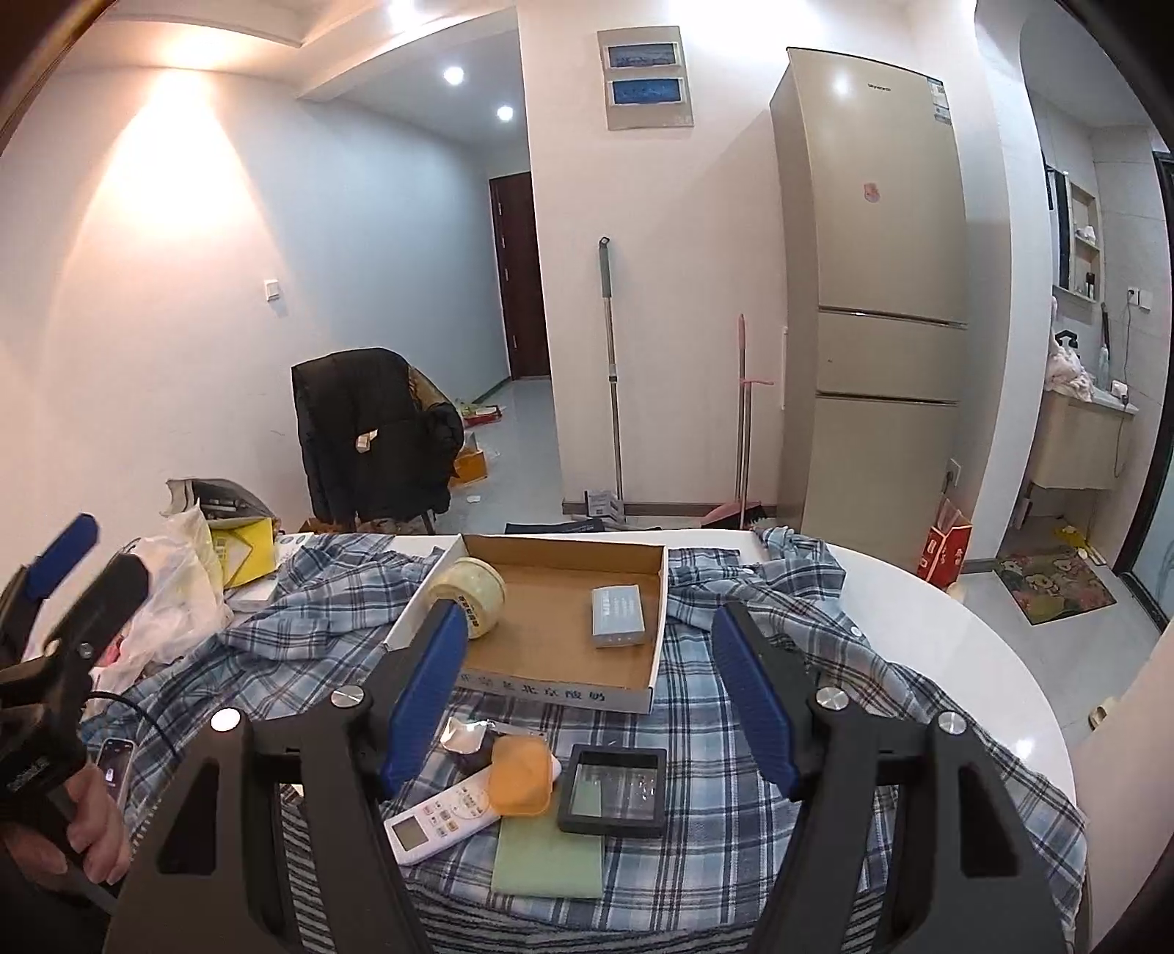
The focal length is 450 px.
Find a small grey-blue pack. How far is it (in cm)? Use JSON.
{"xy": [617, 616], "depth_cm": 41.0}
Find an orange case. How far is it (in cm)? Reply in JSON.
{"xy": [523, 777], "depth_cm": 25.3}
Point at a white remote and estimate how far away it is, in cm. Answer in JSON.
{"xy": [439, 814], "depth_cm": 24.1}
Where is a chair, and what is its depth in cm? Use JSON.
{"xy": [374, 434], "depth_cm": 147.9}
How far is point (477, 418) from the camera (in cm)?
334.0
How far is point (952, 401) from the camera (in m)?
1.040
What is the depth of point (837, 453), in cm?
122.0
